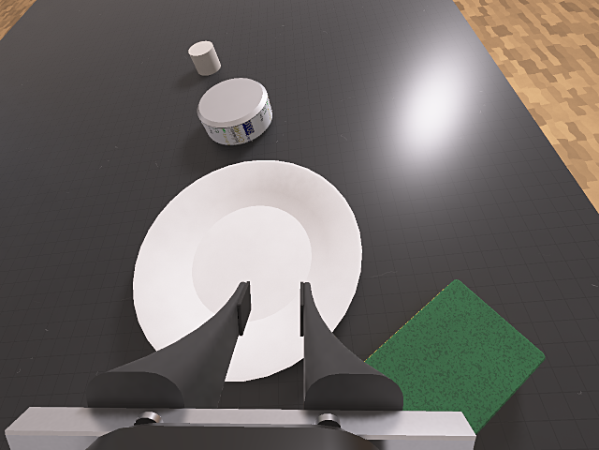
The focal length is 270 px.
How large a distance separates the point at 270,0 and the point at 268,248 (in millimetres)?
496

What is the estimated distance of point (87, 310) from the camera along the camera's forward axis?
25.3 centimetres

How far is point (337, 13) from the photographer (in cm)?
44.3

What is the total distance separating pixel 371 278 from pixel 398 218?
0.064 m

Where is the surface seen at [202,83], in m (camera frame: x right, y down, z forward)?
(-0.142, -0.207, 0.402)

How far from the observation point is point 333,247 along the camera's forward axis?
0.234 m

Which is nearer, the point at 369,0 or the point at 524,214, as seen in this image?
the point at 524,214

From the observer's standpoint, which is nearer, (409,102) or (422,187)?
(422,187)

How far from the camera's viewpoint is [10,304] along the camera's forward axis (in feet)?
0.879

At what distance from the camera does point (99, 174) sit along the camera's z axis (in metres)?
0.339

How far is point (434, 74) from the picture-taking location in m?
0.339

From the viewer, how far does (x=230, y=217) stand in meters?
0.275

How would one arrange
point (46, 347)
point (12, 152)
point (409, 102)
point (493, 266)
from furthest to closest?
point (12, 152) → point (409, 102) → point (46, 347) → point (493, 266)

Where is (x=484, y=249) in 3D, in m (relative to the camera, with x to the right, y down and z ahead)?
(0.154, 0.021, 0.227)

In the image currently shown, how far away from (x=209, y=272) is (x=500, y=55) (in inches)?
76.04

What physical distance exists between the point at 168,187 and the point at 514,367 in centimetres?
34.0

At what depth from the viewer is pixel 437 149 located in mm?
284
